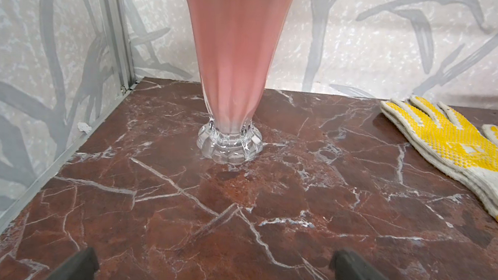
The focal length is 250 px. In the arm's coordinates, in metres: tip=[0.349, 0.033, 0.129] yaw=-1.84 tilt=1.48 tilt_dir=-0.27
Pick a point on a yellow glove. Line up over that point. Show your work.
Yellow glove: pixel (471, 152)
Where the gripper would land: below the picture
Offset right in the picture ≈ 0.341 m
Offset up in the picture ≈ 0.200 m
Picture right, in the arm's axes = (cos(yaw), sin(yaw)) = (cos(-1.84), sin(-1.84)) = (-0.266, -0.964)
Picture up, in the arm's axes = (-sin(yaw), cos(yaw)) = (0.964, -0.266)
Move = offset right × picture right + offset up × picture up = 0.341 × (-0.266, -0.964) + 0.200 × (0.964, -0.266) = (0.102, -0.382) m
Target = tip + move = (0.349, 0.033) + (0.102, -0.382) = (0.451, -0.349) m
Length of the move = √(0.102² + (-0.382)²) = 0.395 m
Lined up before the move (within 0.02 m)? 0.395 ≥ 0.02, so no
